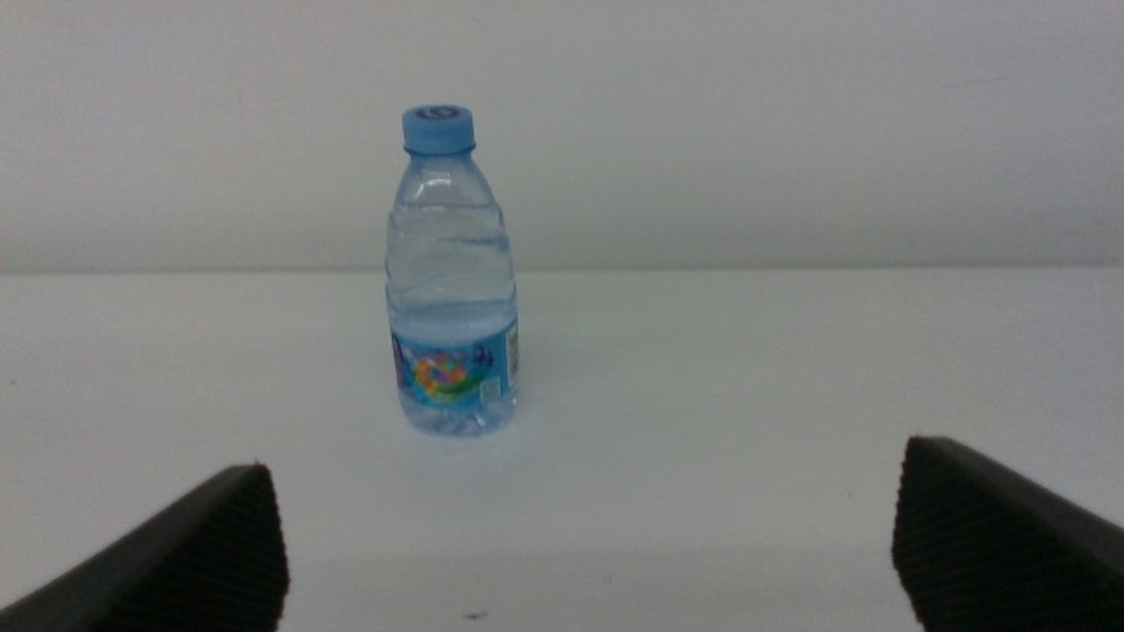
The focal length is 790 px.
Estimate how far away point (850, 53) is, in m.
0.57
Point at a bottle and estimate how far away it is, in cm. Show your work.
Position in the image: (450, 272)
Edge pixels: (438, 106), (460, 436)
Size in pixels = √((460 - 438)² + (436 - 106)²) = 331 px
Real size ≈ 16.0 cm
Depth = focal length × real size / size in pixels = 790 × 16.0 / 331 = 38.2 cm
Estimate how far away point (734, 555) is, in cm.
35.8
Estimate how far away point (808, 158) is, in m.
0.61
